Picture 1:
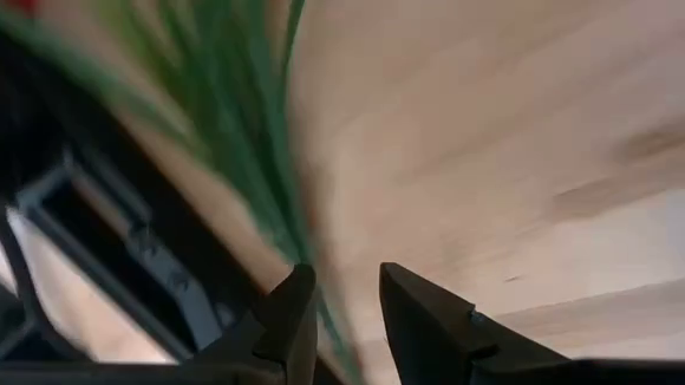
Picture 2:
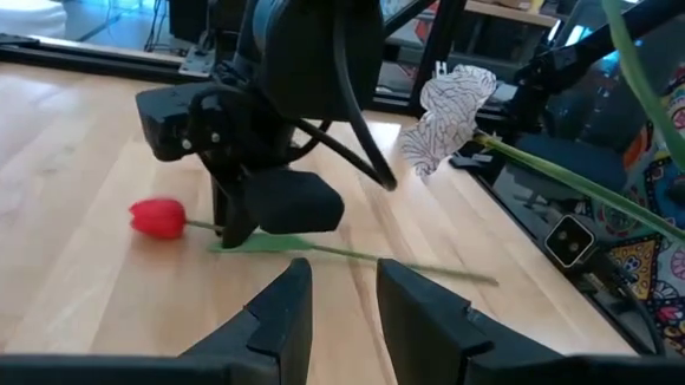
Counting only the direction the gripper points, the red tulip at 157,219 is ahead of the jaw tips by 203 mm.
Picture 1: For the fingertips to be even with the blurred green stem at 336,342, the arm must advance 80 mm.
